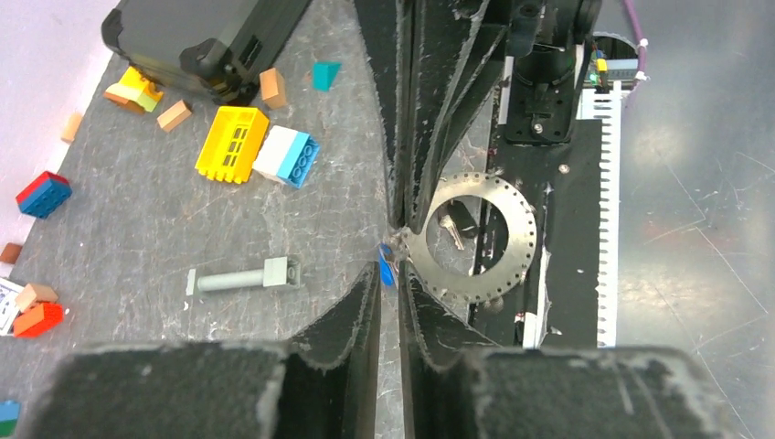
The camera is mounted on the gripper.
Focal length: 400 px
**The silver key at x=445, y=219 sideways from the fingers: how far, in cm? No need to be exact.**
right by 6

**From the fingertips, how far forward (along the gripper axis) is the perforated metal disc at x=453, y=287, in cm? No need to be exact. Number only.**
13

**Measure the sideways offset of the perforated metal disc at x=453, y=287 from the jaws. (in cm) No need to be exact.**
right by 7

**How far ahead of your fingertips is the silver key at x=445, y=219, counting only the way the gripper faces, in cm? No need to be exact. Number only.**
20

